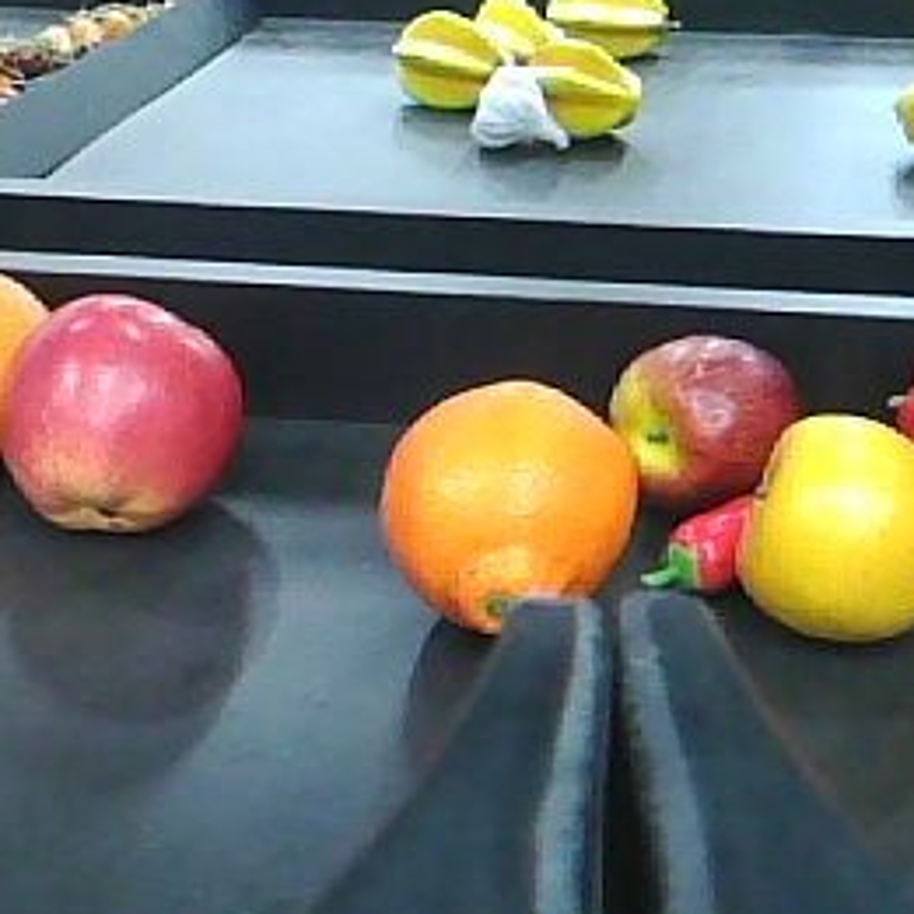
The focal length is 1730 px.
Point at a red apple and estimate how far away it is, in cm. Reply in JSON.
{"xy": [117, 425], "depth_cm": 67.0}
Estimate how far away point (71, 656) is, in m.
0.630
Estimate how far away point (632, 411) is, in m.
0.704
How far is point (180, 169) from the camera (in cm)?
117.3
